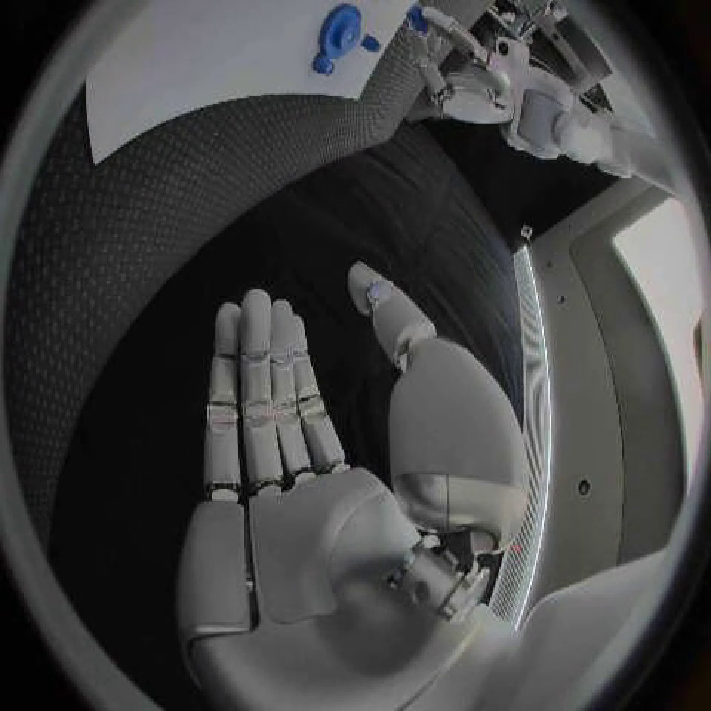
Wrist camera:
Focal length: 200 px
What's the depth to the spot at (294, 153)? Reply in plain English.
Relative to the camera, the spot at (294, 153) sits at a depth of 25.1 cm.

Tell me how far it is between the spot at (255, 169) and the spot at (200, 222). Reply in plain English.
Measured in 3D, the distance from the spot at (255, 169) to the spot at (200, 222) is 9.2 cm.

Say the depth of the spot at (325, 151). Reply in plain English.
The camera sees the spot at (325, 151) at a depth of 32.3 cm.

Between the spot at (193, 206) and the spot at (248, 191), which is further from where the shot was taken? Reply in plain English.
Of the spot at (248, 191) and the spot at (193, 206), the one sitting further away is the spot at (248, 191).

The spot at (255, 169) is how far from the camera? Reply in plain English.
The spot at (255, 169) sits 20.5 cm from the camera.

